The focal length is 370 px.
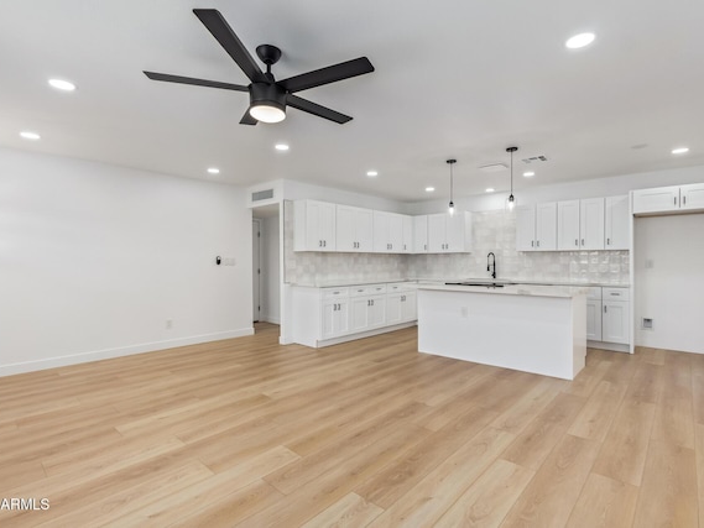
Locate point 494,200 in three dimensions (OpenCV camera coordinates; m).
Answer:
(2.68, -1.19, 6.95)

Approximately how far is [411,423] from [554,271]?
4581mm

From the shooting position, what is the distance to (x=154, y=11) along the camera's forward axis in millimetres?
1997

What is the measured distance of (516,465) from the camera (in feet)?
7.68

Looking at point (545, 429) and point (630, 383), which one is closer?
point (545, 429)

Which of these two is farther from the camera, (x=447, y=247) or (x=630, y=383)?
(x=447, y=247)

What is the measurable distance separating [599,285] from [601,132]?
102 inches

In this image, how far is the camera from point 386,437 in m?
2.73

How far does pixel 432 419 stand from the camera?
3012 mm

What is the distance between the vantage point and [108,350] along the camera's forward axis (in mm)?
5086

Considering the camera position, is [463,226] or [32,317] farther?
[463,226]

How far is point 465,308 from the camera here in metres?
4.79

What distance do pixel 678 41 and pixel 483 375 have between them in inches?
129

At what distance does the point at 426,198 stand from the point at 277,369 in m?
4.88

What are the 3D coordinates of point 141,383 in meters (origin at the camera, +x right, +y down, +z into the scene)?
(-2.25, 1.28, 4.01)

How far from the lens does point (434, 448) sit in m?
2.56

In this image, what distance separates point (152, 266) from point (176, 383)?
2227mm

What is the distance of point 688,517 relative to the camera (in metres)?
1.86

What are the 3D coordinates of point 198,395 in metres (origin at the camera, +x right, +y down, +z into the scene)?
(-1.49, 1.28, 3.64)

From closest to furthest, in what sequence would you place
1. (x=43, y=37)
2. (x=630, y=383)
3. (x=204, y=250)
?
1. (x=43, y=37)
2. (x=630, y=383)
3. (x=204, y=250)

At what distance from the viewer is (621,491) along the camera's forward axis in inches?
81.4

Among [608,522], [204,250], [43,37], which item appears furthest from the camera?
[204,250]

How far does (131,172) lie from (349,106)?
12.3ft
